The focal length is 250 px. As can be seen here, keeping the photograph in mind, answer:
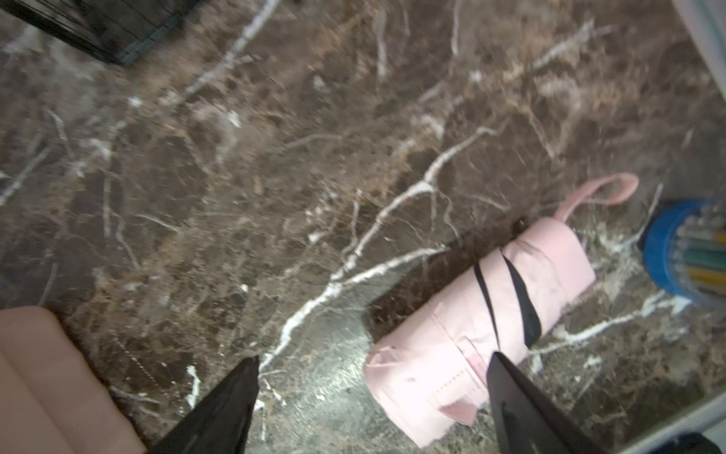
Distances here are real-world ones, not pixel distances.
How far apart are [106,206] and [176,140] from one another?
0.075 m

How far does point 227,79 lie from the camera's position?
0.188m

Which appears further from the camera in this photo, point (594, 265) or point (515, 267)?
point (594, 265)

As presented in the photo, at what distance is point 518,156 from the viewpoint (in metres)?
0.184

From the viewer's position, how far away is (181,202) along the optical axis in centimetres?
19.6

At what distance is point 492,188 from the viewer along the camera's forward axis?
0.612ft

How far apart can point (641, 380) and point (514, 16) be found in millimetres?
269

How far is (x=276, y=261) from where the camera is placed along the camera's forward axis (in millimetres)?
196

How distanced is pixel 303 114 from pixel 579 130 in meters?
0.200

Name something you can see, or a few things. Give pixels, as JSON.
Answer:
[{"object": "blue pen cup", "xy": [686, 254]}]

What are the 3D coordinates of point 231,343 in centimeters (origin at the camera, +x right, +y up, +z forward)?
(-10.2, -8.6, 20.2)

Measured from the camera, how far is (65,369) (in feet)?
0.630

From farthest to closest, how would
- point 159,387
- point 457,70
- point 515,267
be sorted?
point 159,387, point 457,70, point 515,267

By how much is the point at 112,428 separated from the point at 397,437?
0.745 feet

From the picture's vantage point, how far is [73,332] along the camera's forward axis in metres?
0.207

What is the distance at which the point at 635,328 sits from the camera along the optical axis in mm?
190

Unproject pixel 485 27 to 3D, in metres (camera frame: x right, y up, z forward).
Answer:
(0.089, 0.132, 0.179)

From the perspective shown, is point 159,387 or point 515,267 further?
point 159,387
